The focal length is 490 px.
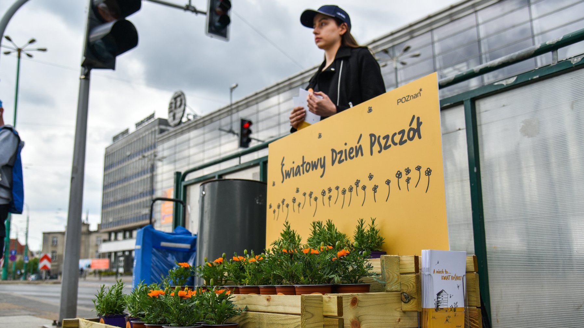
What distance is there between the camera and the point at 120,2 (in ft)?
14.7

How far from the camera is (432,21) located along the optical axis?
109 feet

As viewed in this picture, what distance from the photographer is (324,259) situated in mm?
2141

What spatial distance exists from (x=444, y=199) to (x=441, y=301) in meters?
0.53

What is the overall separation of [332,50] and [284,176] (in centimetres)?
100

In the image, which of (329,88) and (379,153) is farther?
(329,88)

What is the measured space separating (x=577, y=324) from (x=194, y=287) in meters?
2.32

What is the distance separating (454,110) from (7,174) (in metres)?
3.38

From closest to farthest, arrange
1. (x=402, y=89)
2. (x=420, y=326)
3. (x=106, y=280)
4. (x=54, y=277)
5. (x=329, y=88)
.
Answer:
(x=420, y=326) → (x=402, y=89) → (x=329, y=88) → (x=106, y=280) → (x=54, y=277)

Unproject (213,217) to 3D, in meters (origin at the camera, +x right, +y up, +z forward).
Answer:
(-0.62, -0.42, 3.81)

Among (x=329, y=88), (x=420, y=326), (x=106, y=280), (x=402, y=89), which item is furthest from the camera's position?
(x=106, y=280)

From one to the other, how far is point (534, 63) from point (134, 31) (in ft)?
75.1

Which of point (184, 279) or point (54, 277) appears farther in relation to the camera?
point (54, 277)

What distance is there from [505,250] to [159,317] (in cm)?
176

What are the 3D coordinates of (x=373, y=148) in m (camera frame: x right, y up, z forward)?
(0.48, 0.09, 2.85)

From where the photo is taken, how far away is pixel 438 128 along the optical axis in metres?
2.46

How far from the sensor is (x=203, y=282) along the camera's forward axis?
3611 millimetres

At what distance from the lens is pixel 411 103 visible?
2639 millimetres

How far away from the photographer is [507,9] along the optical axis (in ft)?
97.6

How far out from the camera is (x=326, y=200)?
3113mm

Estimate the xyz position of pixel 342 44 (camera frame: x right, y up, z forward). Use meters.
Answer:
(0.37, 0.88, 3.58)

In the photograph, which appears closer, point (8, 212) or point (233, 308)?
point (233, 308)

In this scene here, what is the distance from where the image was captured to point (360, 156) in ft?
9.64
